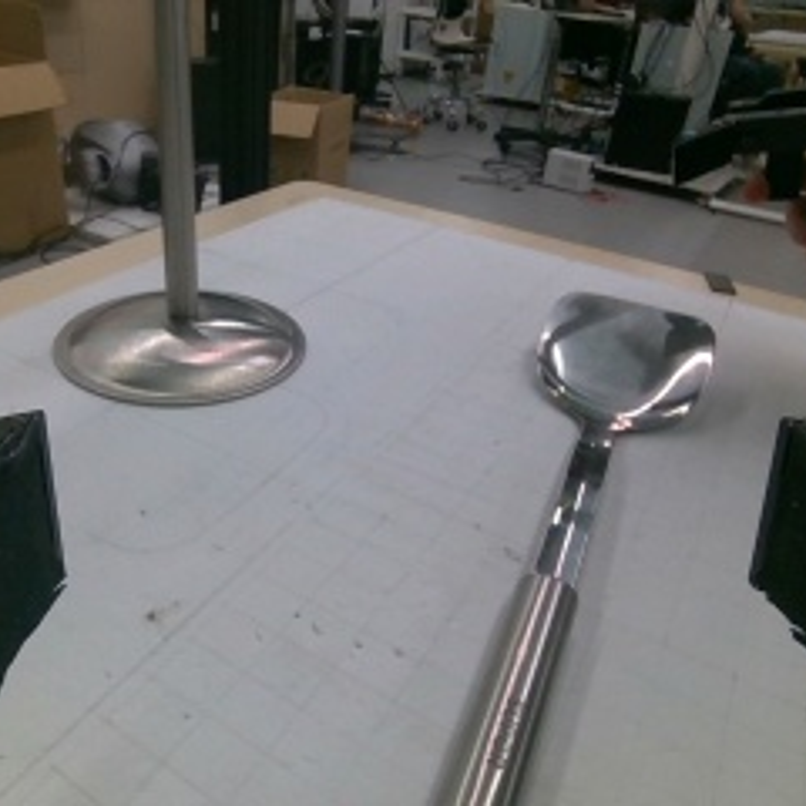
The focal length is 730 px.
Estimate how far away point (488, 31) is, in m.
4.017
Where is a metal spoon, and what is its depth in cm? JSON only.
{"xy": [622, 354], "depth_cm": 43.8}
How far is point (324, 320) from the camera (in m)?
0.496
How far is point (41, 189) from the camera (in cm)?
220.0
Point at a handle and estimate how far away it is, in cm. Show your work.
Location: (488, 757)
Opposite edges: (482, 686), (539, 706)
Span in pixels = √((539 - 482)² + (706 - 686)²) = 60 px
Physical span ≈ 1.9 cm
Distance = focal length × physical span / span in pixels = 730 × 1.9 / 60 = 23.1 cm
